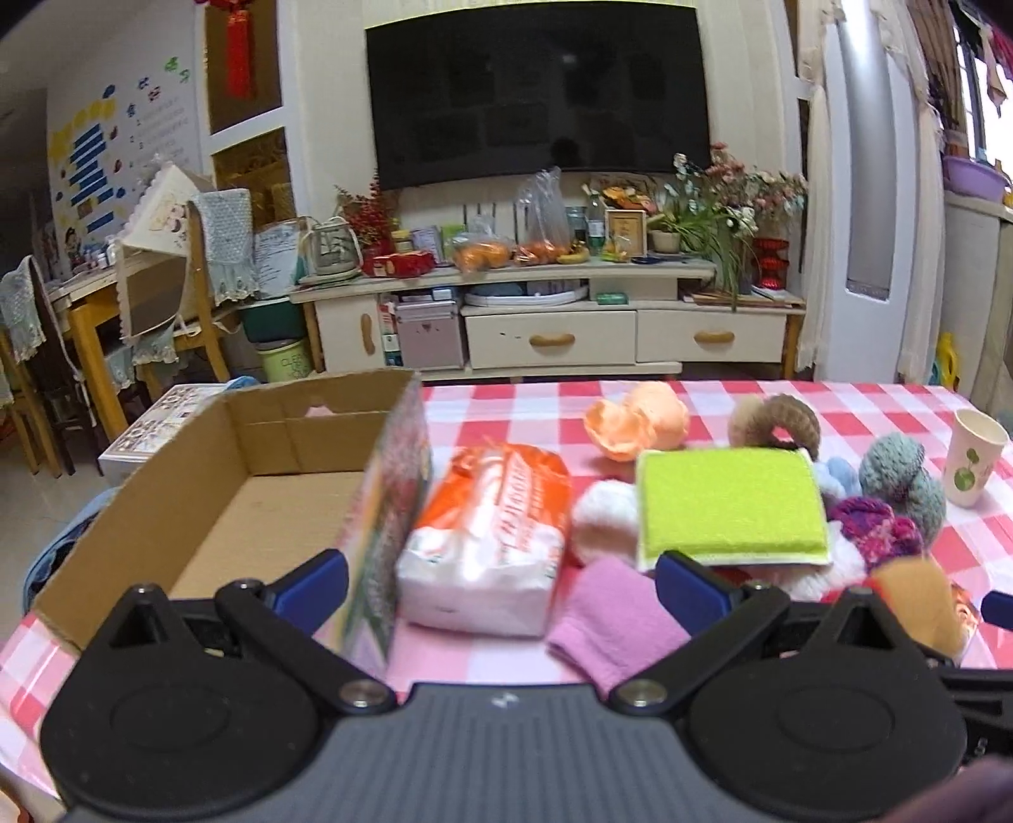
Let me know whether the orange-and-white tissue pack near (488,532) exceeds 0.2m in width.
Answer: no
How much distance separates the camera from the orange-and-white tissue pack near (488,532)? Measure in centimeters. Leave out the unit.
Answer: 26.1
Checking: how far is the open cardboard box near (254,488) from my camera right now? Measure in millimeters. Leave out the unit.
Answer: 430
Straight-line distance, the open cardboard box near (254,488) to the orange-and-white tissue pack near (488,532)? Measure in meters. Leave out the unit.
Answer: 0.296
